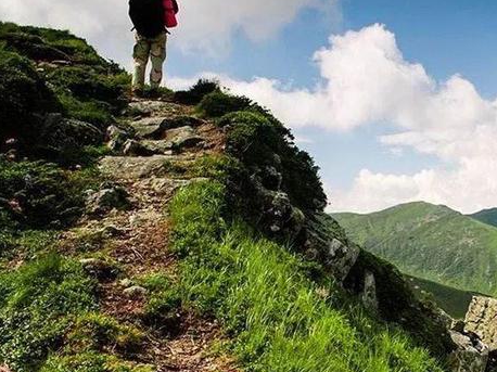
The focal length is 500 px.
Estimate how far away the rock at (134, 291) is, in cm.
826.6
